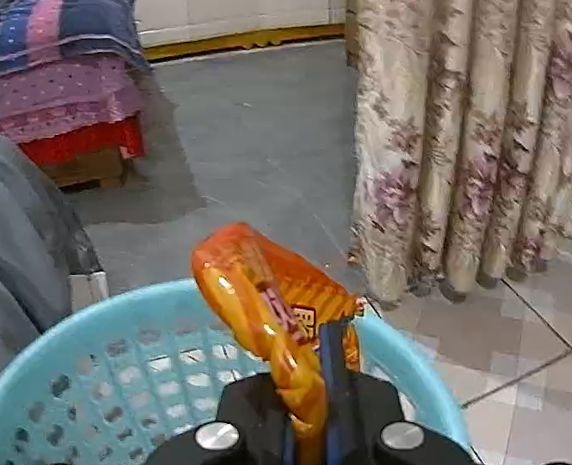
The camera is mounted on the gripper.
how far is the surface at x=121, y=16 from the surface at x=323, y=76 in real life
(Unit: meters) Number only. 1.13
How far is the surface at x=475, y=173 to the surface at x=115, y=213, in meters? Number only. 0.95
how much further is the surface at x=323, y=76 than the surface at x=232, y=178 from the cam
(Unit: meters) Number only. 0.74
